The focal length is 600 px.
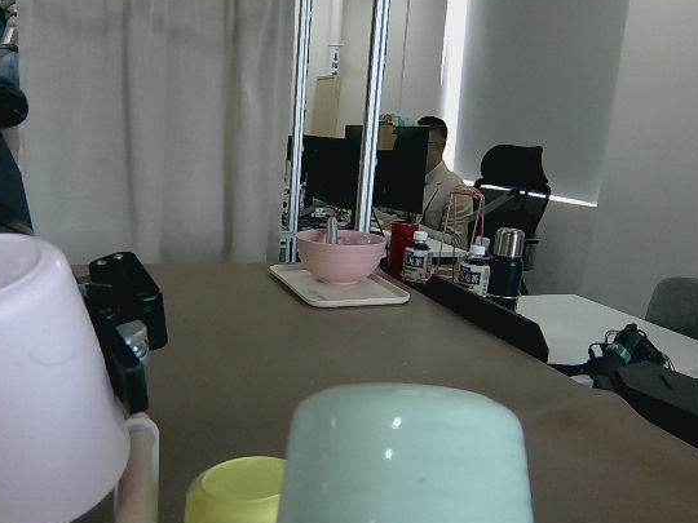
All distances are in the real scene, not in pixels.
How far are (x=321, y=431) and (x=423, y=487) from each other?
0.082 feet

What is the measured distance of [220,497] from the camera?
0.254m

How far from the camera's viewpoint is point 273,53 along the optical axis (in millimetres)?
1891

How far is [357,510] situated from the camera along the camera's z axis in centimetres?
11.6

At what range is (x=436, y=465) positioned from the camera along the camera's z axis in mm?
117

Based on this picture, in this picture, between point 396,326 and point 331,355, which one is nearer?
point 331,355

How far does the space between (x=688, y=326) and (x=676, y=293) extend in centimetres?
9.1

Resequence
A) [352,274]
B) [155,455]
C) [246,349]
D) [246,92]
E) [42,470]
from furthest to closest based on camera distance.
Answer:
[246,92] → [352,274] → [246,349] → [155,455] → [42,470]

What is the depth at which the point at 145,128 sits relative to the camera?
180.2 centimetres

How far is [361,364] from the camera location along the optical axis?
84.5 centimetres

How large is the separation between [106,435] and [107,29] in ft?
5.887

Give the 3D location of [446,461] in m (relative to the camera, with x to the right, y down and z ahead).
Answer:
(0.019, 0.039, 0.117)

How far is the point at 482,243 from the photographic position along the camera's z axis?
125.3 cm

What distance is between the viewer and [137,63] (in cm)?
175.6

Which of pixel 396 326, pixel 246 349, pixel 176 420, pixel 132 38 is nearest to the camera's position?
pixel 176 420

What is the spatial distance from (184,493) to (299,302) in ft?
2.064

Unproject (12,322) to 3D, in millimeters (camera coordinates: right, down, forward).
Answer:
(-106, 19, 187)

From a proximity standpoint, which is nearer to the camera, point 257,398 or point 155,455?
point 155,455

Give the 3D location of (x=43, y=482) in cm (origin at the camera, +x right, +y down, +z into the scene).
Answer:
(-10.5, 7.6, 20.3)

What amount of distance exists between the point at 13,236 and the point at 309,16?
1.885 m

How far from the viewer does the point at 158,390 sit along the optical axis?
712 mm

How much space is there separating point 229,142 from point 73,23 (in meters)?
0.548
